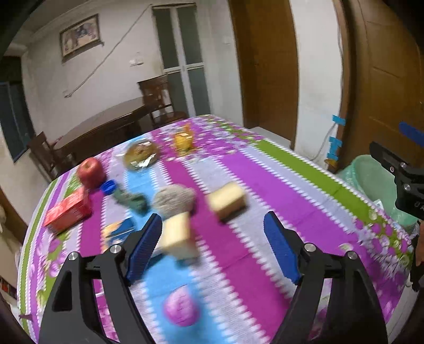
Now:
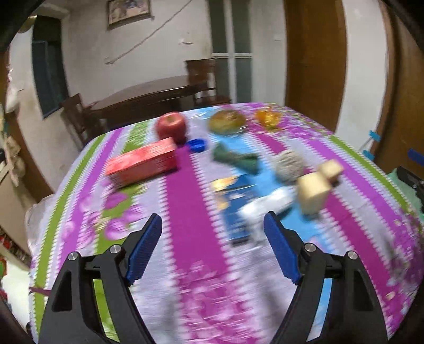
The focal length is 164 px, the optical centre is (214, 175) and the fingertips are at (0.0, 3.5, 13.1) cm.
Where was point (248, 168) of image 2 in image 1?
[136, 209]
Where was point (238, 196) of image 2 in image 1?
[118, 241]
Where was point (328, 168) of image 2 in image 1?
[217, 198]
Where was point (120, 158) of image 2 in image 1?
[53, 210]
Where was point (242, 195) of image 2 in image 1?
[121, 240]
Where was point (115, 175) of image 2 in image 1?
[50, 225]
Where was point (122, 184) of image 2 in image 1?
[57, 232]
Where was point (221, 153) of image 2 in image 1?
[118, 196]
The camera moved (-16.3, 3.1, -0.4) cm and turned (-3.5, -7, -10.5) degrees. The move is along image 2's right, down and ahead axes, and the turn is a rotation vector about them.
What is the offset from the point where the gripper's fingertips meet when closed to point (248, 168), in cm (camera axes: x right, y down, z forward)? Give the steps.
Match in image 1: (136, 209)
Lens distortion: too large to triangulate
Estimated depth ≈ 26.9 cm
Right of the camera = (x - centre x) · depth / focal length = (248 - 214) · 26.9 / 164 = 5.6 cm
Down from the camera = (y - centre y) · depth / focal length = (168 - 175) · 26.9 / 164 = -1.1 cm
Offset = (right, down, depth) - fingertips = (5.6, -1.1, 26.9) - (0.0, 3.5, 13.1) = (5.6, -4.6, 13.8) cm
Between the fingers? no
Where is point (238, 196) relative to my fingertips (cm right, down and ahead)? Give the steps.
Match in image 1: (118, 241)
Lens distortion: too large to triangulate
Estimated depth ≈ 21.9 cm
Right of the camera = (x - centre x) · depth / focal length = (238 - 214) · 21.9 / 164 = 3.2 cm
Down from the camera = (y - centre y) · depth / focal length = (196 - 175) · 21.9 / 164 = 2.8 cm
Offset = (right, down, depth) - fingertips = (3.2, 2.8, 21.9) - (0.0, 3.5, 13.1) = (3.2, -0.7, 8.8) cm
Between the fingers? no
